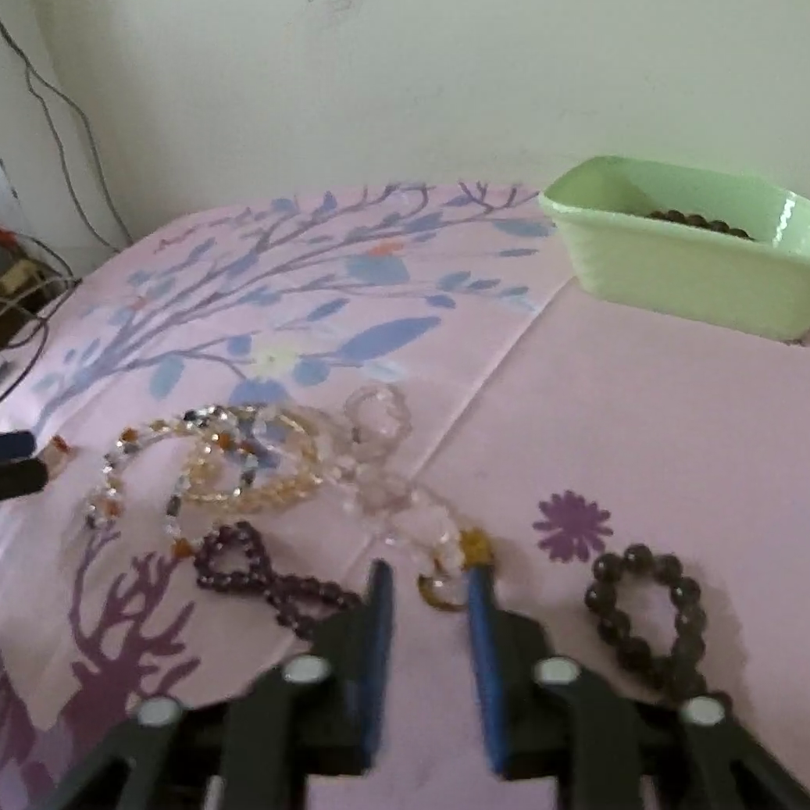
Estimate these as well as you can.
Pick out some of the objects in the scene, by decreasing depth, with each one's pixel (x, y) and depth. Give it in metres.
- black bead bracelet: [283, 593]; 0.147 m
- black bead bracelet: [676, 676]; 0.104 m

